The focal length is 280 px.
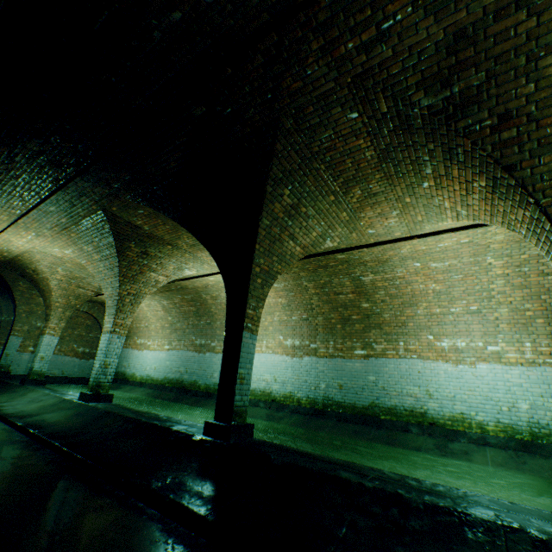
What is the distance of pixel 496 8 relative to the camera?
250 centimetres

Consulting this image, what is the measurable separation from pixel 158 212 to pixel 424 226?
5.71 meters

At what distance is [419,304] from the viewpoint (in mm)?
7898

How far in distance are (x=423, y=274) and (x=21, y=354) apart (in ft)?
59.0

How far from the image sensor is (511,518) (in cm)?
260

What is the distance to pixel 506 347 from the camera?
680 centimetres

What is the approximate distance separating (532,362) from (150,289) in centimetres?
1037

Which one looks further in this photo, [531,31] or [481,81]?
[481,81]

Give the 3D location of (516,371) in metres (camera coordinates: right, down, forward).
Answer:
(5.73, 2.27, 6.58)

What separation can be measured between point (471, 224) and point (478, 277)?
1.96m

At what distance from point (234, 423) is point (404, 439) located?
486 centimetres

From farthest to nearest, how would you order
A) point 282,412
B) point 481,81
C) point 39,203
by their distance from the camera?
point 282,412 > point 39,203 > point 481,81

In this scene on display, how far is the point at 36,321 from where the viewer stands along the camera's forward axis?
558 inches

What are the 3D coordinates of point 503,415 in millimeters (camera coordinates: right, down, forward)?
(5327, 3265, 6469)

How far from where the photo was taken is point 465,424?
679cm

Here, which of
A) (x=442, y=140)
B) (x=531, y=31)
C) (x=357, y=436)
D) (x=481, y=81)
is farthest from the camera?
(x=357, y=436)

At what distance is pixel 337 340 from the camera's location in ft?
30.3

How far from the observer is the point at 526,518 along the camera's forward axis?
103 inches

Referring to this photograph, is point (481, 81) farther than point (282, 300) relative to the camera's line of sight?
No

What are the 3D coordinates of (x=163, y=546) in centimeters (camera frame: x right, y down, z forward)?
(-103, 247, 252)

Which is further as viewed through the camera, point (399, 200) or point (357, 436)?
point (357, 436)

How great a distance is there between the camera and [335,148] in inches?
165

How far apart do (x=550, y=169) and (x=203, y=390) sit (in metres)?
12.4
